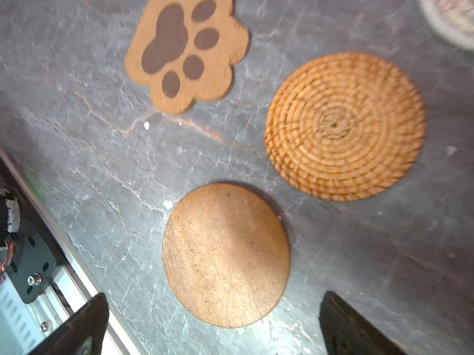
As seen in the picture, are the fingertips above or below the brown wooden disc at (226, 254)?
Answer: below
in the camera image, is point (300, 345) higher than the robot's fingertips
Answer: no
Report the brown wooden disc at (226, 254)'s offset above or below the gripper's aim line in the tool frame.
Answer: 4 centimetres down
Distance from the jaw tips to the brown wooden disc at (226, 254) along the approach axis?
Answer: 7 centimetres
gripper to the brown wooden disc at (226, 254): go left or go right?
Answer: right
